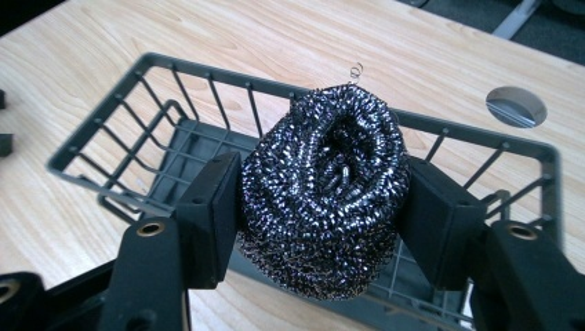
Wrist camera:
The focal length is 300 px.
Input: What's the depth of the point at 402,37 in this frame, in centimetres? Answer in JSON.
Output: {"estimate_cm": 32.6}
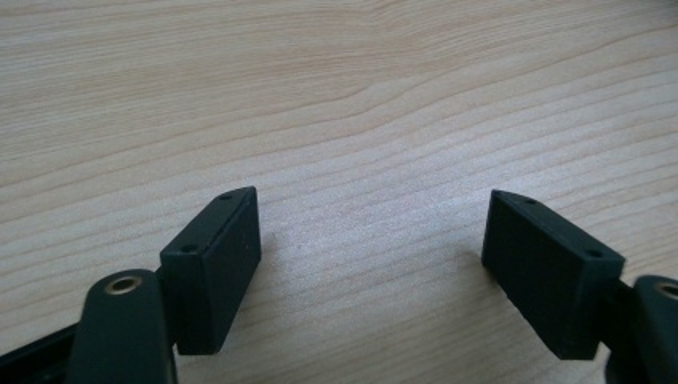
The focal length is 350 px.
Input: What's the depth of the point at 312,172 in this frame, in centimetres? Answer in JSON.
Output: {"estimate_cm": 12.2}
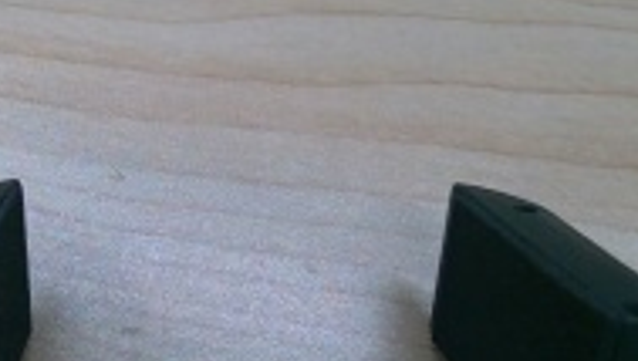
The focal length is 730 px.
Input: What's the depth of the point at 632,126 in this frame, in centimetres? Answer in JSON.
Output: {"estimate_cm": 13.8}
